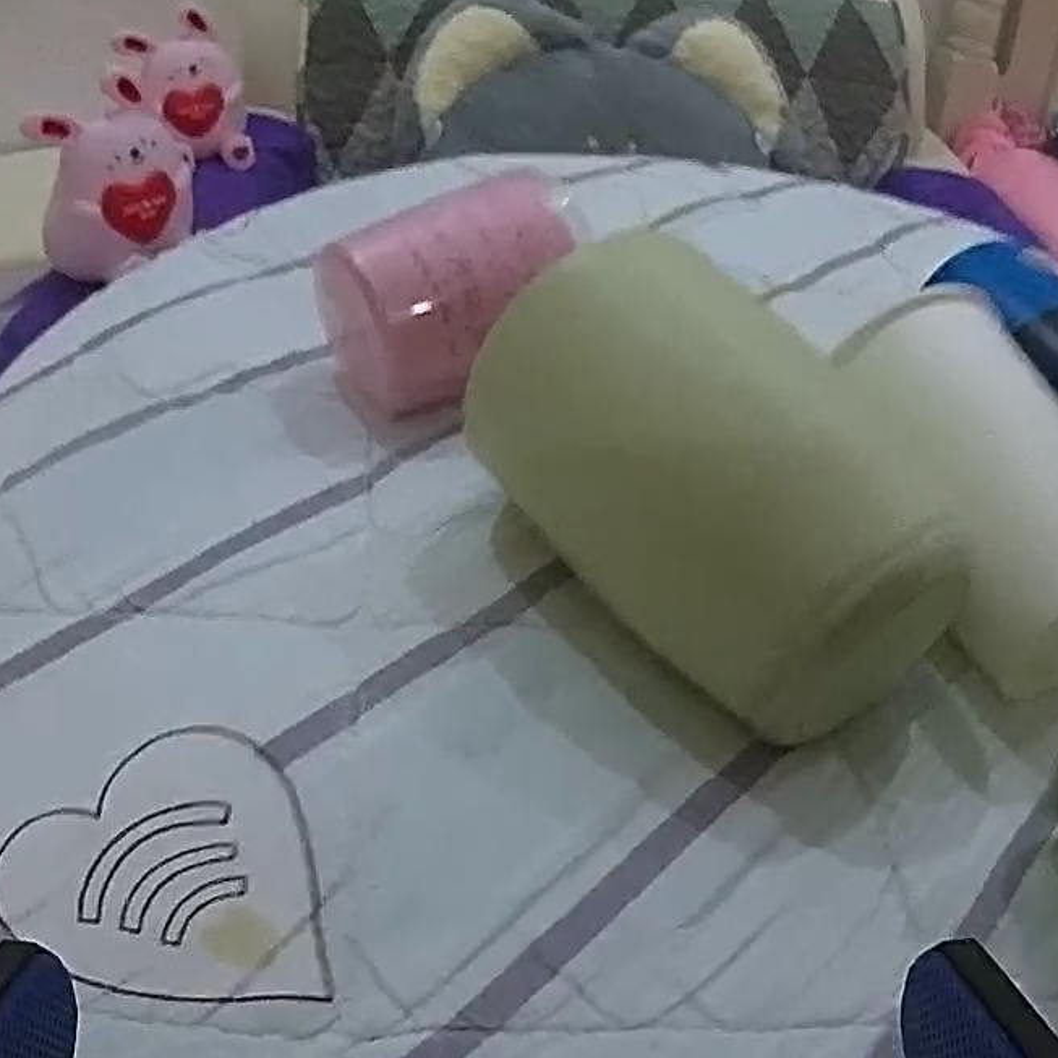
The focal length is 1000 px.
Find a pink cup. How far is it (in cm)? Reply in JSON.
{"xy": [409, 294], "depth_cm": 25.8}
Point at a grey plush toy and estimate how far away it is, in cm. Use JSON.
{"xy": [507, 73], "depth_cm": 82.5}
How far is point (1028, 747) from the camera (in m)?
0.21
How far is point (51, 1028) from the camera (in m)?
0.10
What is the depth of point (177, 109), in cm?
76.1
